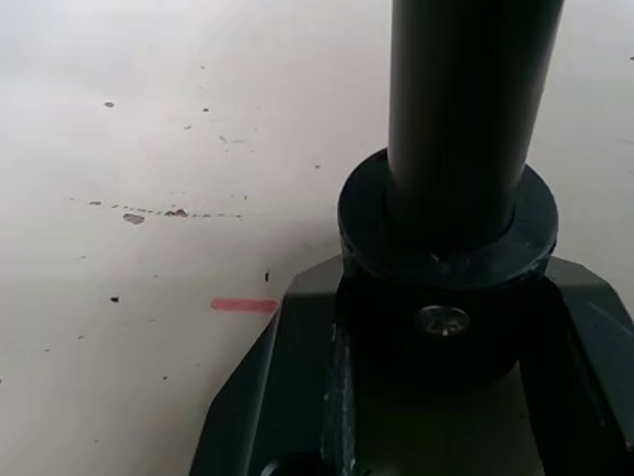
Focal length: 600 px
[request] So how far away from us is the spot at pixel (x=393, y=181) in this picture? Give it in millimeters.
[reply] Approx. 72 mm.
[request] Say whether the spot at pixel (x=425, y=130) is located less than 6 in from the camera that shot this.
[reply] Yep.
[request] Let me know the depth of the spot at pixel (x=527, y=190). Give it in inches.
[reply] Approx. 3.0 in.
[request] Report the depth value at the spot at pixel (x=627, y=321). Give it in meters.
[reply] Approx. 0.067 m.
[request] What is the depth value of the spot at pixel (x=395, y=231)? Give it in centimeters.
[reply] Approx. 7.4 cm.
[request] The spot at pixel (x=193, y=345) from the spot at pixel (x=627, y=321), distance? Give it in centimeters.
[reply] Approx. 6.6 cm.
